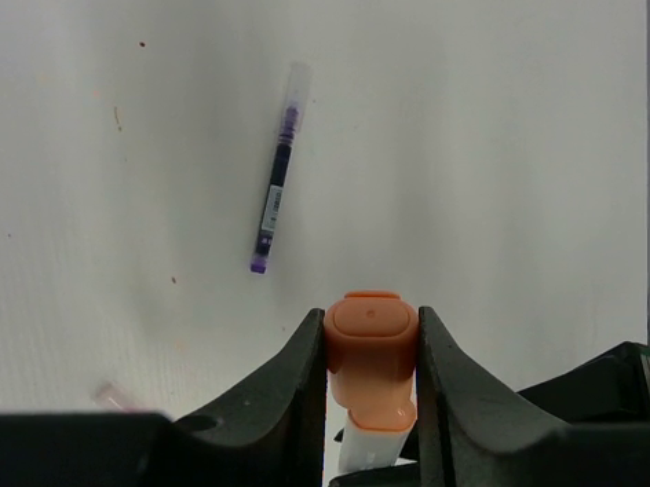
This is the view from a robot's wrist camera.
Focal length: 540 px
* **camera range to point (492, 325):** 48.5 centimetres
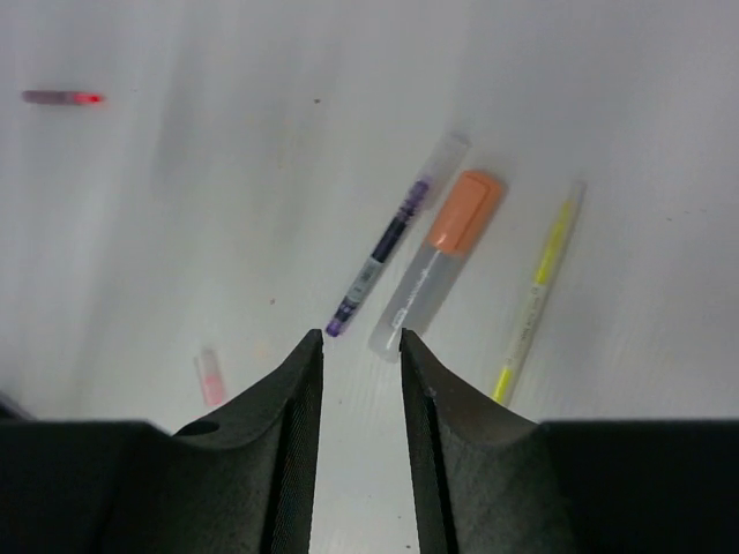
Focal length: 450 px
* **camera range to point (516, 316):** 24.4 centimetres
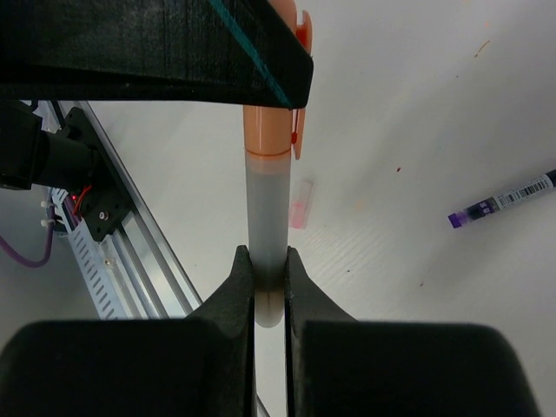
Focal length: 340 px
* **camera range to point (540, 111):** 20.8 centimetres
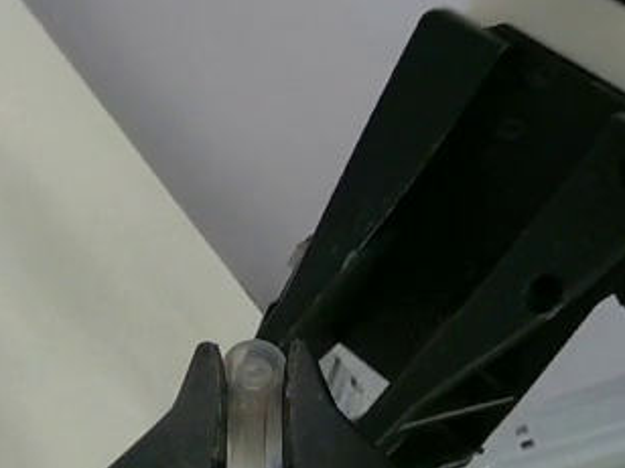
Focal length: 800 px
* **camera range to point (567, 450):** 50.0 centimetres
